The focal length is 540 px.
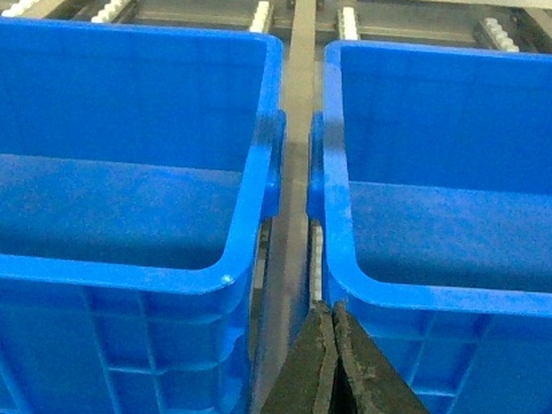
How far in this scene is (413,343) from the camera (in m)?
0.269

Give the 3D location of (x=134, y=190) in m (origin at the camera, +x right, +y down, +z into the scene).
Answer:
(-0.149, -0.017, 0.561)

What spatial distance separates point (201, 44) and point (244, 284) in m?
0.301

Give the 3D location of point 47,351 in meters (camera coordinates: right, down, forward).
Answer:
(-0.128, 0.081, 0.298)

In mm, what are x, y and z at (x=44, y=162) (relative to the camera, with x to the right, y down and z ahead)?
(-255, -49, 589)

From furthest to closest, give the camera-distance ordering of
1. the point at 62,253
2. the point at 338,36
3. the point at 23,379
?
1. the point at 338,36
2. the point at 62,253
3. the point at 23,379

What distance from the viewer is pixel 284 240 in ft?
1.621

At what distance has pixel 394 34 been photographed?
1.078 metres

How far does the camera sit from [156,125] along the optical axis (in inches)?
21.93

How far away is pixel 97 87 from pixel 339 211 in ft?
1.115

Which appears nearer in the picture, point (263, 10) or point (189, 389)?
point (189, 389)

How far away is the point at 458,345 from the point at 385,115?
1.017ft

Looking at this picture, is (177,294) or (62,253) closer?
(177,294)

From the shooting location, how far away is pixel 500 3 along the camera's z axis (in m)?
1.084

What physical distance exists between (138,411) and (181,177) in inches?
11.45

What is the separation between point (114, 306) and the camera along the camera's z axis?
0.878 ft

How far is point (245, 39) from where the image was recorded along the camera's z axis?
1.606ft

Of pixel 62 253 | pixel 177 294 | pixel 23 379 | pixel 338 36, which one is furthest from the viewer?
pixel 338 36

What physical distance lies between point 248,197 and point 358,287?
0.091m

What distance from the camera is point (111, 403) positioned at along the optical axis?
0.325 metres

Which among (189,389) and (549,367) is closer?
(549,367)

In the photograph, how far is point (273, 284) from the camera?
1.484 feet

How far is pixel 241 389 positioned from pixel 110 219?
25.3 cm
